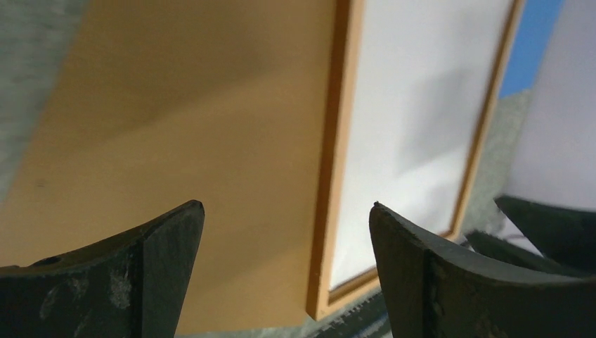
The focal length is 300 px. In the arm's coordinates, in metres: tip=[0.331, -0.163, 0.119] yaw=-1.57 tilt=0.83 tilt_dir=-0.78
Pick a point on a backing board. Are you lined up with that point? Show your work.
Backing board: at (197, 127)
Going straight down, the gripper lands at: (204, 156)
Error right in the picture ≈ -0.004 m
Error up in the picture ≈ 0.023 m
Picture right, in the arm's axes = (cos(yaw), sin(yaw)) = (cos(-1.57), sin(-1.57)) = (0.001, -1.000)
Picture up, in the arm's axes = (-sin(yaw), cos(yaw)) = (1.000, 0.001)
Move = error right × picture right + error up × picture up = -0.004 × (0.001, -1.000) + 0.023 × (1.000, 0.001) = (0.023, 0.004) m
Goal = tip + move = (0.331, -0.163) + (0.023, 0.004) = (0.354, -0.159) m
Distance to move = √(0.023² + 0.004²) = 0.023 m
Lined up (within 0.02 m)? 0.023 ≥ 0.02, so no
